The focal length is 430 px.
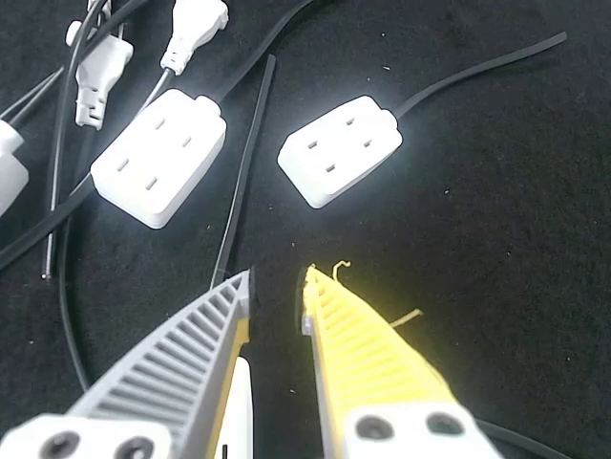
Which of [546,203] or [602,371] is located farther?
[546,203]

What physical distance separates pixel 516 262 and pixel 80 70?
202mm

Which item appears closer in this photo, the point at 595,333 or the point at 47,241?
the point at 47,241

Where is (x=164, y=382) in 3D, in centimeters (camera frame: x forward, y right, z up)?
(8.7, -2.6, -3.1)

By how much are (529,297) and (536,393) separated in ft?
0.133

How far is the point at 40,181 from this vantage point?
165 millimetres

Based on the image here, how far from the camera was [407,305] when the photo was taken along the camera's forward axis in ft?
0.599

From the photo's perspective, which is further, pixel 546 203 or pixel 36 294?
pixel 546 203

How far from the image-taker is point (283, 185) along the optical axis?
18.8 centimetres

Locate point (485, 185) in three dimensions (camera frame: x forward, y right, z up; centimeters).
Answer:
(21.3, 9.3, 1.9)

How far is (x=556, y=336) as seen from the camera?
19.3cm

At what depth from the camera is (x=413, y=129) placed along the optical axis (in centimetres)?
21.5

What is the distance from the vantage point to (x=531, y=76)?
0.246m

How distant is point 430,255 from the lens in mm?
193

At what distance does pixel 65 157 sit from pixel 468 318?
176 mm

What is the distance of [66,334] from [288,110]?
12.9 centimetres

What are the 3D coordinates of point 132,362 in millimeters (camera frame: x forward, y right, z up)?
(91, -34, -29)

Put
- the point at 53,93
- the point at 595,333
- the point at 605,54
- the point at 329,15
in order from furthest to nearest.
the point at 605,54 > the point at 329,15 > the point at 595,333 > the point at 53,93

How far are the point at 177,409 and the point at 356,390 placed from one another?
35mm

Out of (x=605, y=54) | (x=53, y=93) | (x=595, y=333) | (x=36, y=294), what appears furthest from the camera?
(x=605, y=54)

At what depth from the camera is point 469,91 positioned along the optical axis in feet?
0.760

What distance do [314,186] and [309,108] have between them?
5.1 centimetres

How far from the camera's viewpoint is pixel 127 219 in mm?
168
